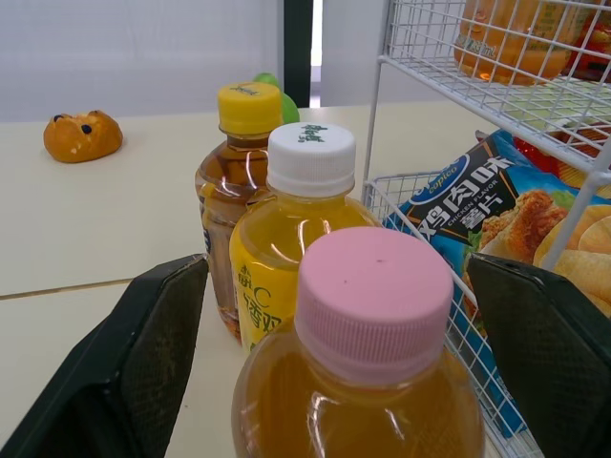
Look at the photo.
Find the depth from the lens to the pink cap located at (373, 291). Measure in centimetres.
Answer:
About 6.7 centimetres.
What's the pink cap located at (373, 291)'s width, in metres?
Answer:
About 0.028 metres.
